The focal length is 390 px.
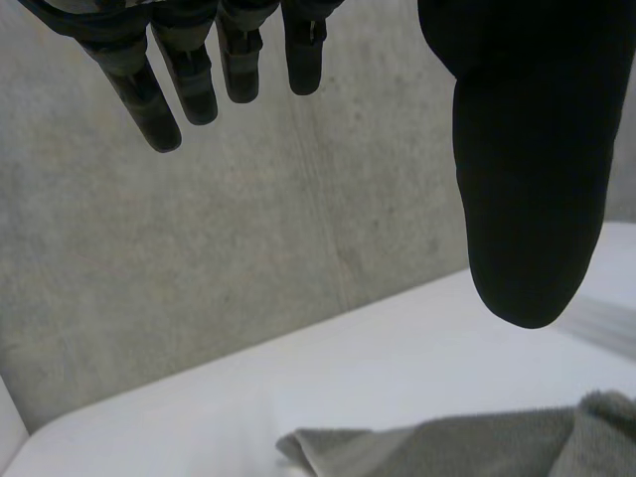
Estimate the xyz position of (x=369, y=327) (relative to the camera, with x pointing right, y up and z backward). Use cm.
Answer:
(8.7, -14.8, -67.4)

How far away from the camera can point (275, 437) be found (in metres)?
0.45

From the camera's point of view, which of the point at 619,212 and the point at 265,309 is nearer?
the point at 265,309

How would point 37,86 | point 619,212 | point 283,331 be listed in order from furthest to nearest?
point 619,212
point 283,331
point 37,86

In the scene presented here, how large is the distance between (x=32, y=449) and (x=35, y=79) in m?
0.54

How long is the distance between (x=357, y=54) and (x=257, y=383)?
0.58 meters

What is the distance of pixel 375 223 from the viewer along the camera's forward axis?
751mm

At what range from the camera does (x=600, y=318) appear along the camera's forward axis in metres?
0.53

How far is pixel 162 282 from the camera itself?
655 millimetres

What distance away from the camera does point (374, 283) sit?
76.8 centimetres

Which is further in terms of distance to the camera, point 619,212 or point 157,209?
point 619,212

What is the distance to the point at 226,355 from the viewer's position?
70.0cm

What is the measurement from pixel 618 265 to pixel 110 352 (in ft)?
2.87

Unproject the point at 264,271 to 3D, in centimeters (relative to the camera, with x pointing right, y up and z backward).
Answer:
(-9.7, -5.4, -70.2)

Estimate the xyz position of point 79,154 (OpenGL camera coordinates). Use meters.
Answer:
(-0.366, 0.134, -0.593)

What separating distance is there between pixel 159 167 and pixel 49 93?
18.1 centimetres

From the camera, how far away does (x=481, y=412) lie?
41.6cm

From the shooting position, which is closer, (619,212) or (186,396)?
(186,396)

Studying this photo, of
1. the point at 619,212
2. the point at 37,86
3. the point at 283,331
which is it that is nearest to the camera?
the point at 37,86

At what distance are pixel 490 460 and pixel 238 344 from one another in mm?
475

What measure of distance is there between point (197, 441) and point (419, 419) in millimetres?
273

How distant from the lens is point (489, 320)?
1.963 ft

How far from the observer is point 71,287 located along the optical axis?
24.27 inches
